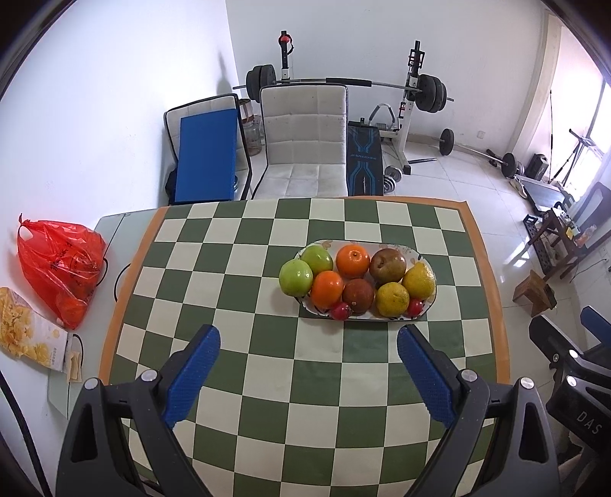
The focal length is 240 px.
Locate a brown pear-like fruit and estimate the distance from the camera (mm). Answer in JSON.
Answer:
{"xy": [387, 264], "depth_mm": 380}

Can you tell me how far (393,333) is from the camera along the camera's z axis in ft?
1.248

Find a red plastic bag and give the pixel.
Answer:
[61,264]

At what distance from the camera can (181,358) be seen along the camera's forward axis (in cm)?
8.1

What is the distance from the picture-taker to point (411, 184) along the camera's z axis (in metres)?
1.672

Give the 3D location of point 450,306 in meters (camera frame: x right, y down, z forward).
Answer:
(0.286, 0.094, 0.397)

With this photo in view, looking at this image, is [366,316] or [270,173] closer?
[366,316]

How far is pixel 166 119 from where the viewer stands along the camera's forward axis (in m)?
0.876

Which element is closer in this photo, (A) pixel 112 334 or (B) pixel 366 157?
(A) pixel 112 334

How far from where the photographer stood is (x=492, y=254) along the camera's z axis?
1287 millimetres

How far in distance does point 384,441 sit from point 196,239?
567 mm

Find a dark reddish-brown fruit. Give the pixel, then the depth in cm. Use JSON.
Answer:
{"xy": [358, 294], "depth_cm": 36.0}

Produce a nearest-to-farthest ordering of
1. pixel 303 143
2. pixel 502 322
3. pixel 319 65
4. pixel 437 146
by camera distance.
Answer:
pixel 502 322, pixel 303 143, pixel 319 65, pixel 437 146

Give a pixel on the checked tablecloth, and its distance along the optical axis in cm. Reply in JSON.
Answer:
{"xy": [267, 364], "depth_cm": 36.3}

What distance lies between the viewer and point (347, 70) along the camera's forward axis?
58.97 inches

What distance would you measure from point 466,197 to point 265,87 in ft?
5.680

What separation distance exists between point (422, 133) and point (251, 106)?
1.700 metres

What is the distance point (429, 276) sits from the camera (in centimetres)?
36.0

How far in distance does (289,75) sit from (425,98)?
1052 mm

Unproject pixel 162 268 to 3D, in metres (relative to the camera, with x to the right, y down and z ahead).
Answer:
(-0.338, 0.021, 0.473)

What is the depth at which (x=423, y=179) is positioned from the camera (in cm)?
170.9
